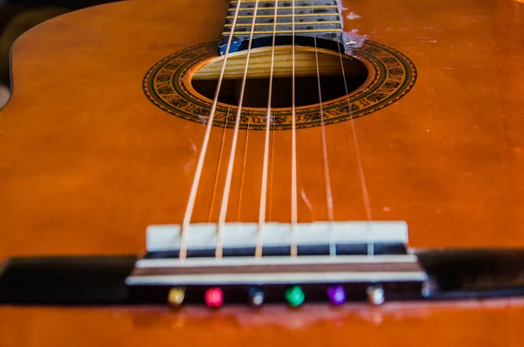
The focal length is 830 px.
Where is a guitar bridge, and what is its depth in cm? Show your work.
Location: (278, 269)
Endpoints: (136, 264), (417, 261)
Span in the image = √((417 − 136)² + (264 − 261)²) = 281 px
Actual span ≈ 8.7 cm
Depth = focal length × actual span / span in the image = 830 × 8.7 / 281 = 25.7 cm
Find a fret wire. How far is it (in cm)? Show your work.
Location: (285, 31)
Endpoints: (222, 33), (341, 30)
Span in the image = √((341 − 222)² + (33 − 30)²) = 119 px
Actual span ≈ 6.2 cm
Depth = focal length × actual span / span in the image = 830 × 6.2 / 119 = 43.2 cm
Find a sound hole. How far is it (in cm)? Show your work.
Location: (280, 77)
Endpoints: (191, 82), (366, 73)
Span in the image = √((366 − 191)² + (82 − 73)²) = 175 px
Actual span ≈ 9.2 cm
Depth = focal length × actual span / span in the image = 830 × 9.2 / 175 = 43.6 cm
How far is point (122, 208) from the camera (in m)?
0.29
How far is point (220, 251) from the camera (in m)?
0.26
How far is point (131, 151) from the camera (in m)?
0.33
